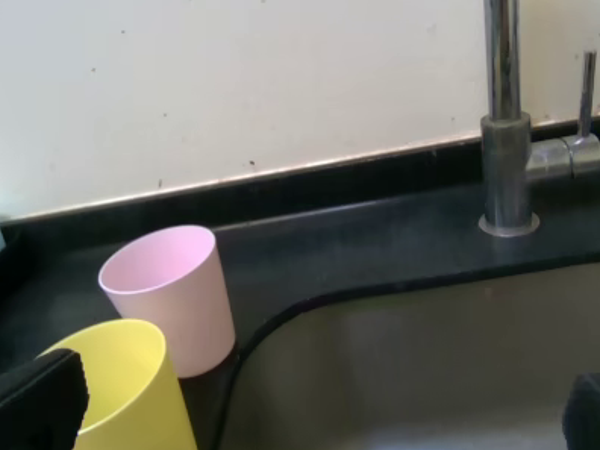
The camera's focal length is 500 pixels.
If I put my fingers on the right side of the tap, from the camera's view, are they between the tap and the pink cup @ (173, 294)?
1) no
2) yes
1
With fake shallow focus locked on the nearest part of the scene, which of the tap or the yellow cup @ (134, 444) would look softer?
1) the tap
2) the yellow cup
1
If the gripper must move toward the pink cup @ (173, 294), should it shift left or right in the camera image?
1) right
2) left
2
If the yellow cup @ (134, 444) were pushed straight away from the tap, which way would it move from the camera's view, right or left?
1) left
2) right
1
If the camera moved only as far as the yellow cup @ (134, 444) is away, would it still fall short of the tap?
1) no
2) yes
2
